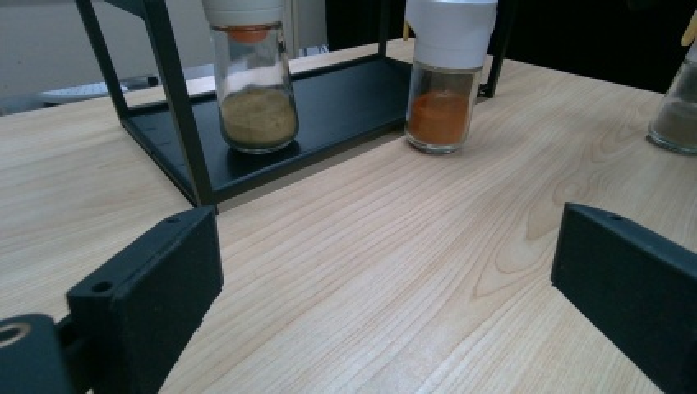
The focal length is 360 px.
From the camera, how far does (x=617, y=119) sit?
1.463 feet

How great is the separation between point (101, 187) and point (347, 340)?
248 millimetres

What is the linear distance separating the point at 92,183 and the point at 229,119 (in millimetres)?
128

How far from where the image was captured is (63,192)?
0.289 metres

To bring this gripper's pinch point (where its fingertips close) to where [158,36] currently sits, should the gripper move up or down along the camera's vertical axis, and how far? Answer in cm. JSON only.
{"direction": "up", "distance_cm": 9.7}

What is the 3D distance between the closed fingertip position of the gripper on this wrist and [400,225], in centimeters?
15.7

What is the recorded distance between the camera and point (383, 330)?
0.193m

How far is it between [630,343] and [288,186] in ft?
0.856

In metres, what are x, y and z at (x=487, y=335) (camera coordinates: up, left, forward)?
(-0.075, -0.075, 0.192)

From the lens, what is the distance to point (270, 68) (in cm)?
29.2

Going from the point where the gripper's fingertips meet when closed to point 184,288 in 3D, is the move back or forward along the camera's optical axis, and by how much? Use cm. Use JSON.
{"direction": "back", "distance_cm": 3.7}

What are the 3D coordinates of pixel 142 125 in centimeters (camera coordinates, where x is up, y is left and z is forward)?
(7.6, 21.8, 37.6)

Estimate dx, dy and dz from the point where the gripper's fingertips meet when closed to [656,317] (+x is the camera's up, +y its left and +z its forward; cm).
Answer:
(-1.6, -5.1, -4.4)

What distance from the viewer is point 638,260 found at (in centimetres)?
7.2

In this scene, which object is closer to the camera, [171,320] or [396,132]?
[171,320]

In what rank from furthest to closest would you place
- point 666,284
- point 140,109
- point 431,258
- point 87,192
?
point 140,109 > point 87,192 > point 431,258 > point 666,284

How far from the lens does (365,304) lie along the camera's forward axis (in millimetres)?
207

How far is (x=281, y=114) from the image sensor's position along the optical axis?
31.4 centimetres

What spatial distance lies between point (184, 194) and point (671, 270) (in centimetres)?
29.9

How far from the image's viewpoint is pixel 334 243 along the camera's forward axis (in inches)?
9.82

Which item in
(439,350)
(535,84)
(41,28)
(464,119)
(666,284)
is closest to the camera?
(666,284)

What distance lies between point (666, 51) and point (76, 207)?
3.035 ft

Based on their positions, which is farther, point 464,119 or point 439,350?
point 464,119

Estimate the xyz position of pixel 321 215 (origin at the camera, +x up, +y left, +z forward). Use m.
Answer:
(-0.014, 0.021, 0.275)

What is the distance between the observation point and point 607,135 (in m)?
0.408

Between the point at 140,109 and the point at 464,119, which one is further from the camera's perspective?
the point at 140,109
